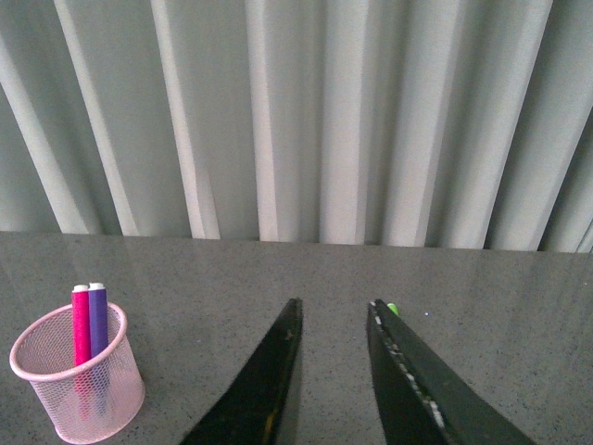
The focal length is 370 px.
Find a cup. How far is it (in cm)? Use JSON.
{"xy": [80, 376], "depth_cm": 29.3}
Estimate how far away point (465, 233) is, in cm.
62.6
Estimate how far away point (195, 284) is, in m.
0.55
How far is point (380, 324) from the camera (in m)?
0.09
